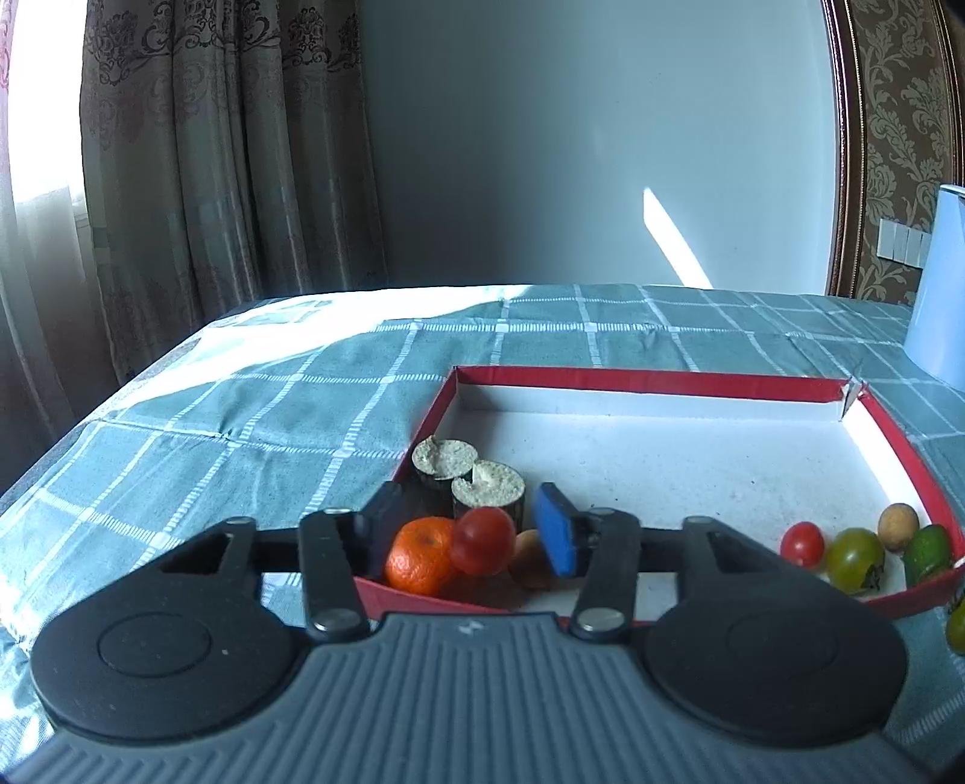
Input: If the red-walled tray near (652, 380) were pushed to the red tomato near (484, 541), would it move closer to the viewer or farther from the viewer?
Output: Closer.
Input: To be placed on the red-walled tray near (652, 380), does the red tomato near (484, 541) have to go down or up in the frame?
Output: Up.
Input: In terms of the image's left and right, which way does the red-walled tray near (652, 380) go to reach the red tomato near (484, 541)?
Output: Left.
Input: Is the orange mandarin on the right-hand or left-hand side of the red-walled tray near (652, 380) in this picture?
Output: Left.
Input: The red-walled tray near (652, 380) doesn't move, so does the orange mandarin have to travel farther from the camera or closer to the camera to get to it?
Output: Farther.
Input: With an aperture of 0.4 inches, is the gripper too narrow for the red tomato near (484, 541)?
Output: Yes.
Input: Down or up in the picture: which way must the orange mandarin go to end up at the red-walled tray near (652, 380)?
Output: Up.
